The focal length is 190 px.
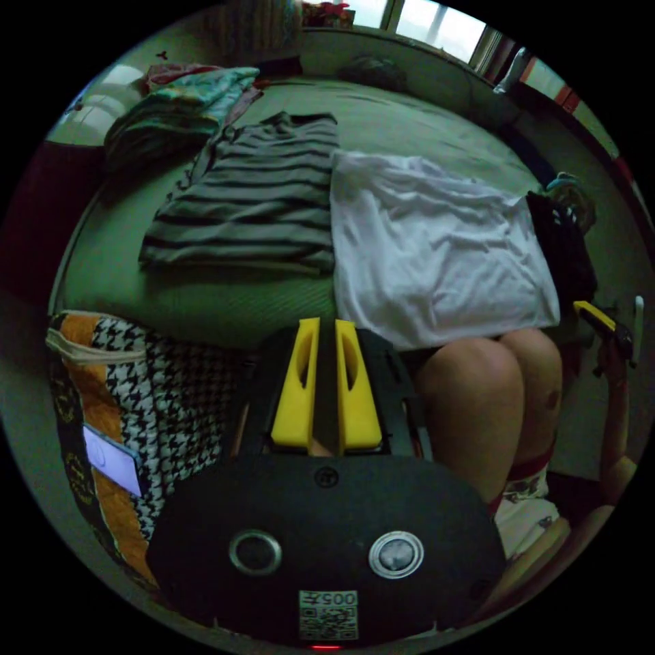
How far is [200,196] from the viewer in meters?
0.210

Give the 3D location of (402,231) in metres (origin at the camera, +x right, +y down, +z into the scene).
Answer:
(0.120, -0.168, 0.277)

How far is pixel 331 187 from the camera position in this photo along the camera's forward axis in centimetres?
26.0

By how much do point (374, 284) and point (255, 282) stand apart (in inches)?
6.68

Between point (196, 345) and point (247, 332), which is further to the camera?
point (196, 345)

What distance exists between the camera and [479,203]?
0.315 metres

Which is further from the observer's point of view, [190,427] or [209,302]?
[190,427]

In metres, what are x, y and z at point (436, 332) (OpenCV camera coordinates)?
(0.175, -0.002, 0.287)

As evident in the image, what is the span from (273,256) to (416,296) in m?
0.216

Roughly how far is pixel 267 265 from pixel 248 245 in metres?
0.039

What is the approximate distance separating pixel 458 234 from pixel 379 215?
6.74 inches

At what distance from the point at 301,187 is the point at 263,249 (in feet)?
0.403

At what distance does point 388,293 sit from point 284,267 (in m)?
0.153

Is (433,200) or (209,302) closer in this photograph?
(209,302)

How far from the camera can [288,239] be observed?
23.9 cm

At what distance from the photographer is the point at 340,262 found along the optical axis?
263 mm

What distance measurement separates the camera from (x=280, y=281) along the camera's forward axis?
25.8 cm

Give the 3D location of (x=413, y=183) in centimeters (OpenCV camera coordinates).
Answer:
(16.7, -30.0, 29.2)

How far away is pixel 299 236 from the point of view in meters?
0.243

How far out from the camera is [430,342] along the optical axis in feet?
0.931

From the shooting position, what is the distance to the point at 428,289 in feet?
0.920
